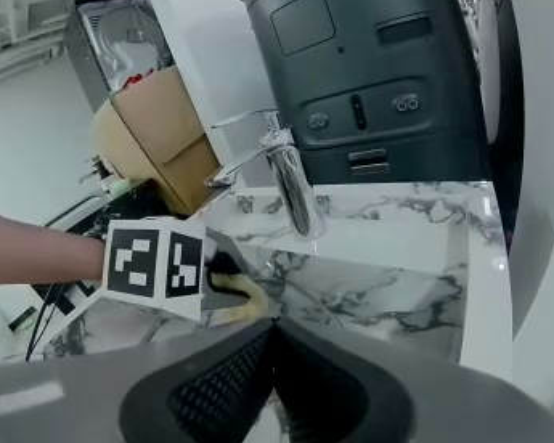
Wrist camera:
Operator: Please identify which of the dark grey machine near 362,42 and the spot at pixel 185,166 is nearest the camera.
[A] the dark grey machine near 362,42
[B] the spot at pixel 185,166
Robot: A
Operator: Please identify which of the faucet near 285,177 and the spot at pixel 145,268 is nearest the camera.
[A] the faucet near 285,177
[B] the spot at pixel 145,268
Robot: B
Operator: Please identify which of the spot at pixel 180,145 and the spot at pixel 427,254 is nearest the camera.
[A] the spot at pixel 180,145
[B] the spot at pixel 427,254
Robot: B
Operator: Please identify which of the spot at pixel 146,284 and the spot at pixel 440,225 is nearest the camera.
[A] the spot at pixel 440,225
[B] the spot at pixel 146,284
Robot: B
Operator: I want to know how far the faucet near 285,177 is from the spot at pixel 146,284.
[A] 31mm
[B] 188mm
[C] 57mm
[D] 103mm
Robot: B
